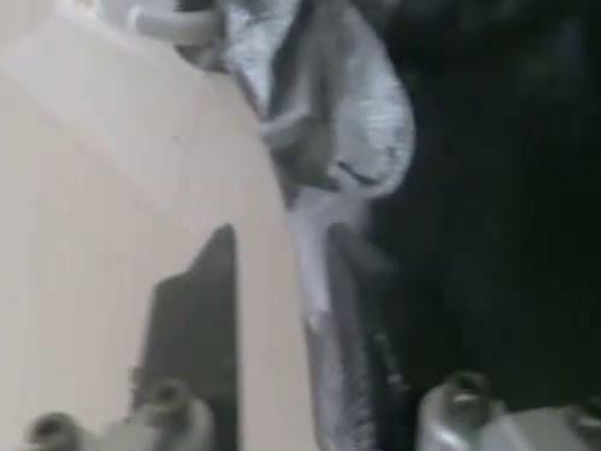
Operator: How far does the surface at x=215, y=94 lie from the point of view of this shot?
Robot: 23.2 cm.
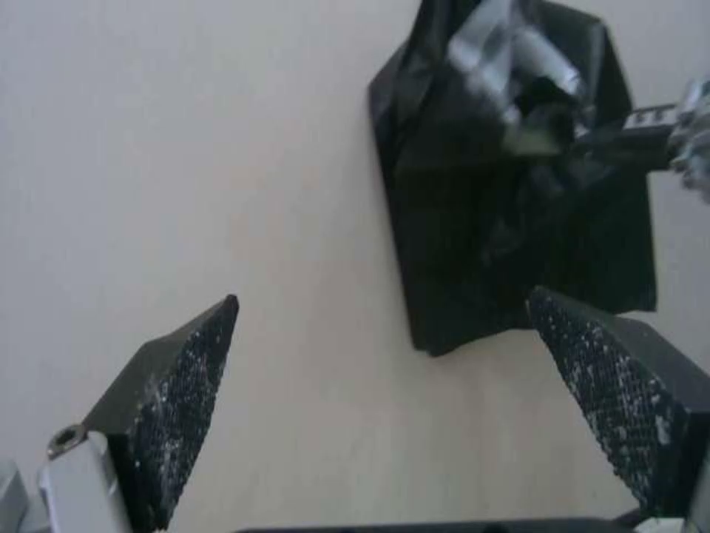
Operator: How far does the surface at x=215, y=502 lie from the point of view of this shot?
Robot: 39.7 cm.
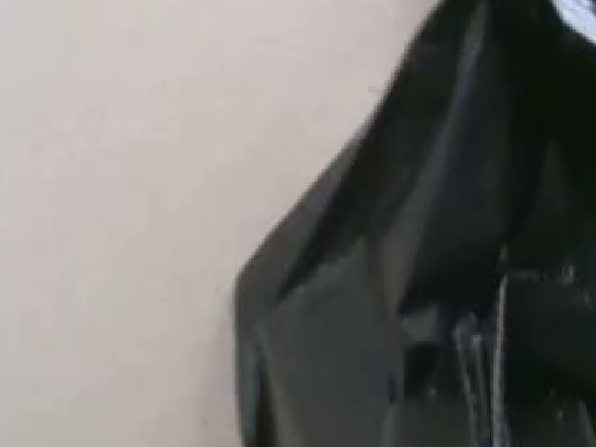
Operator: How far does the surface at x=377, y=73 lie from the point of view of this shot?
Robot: 26.6 cm.
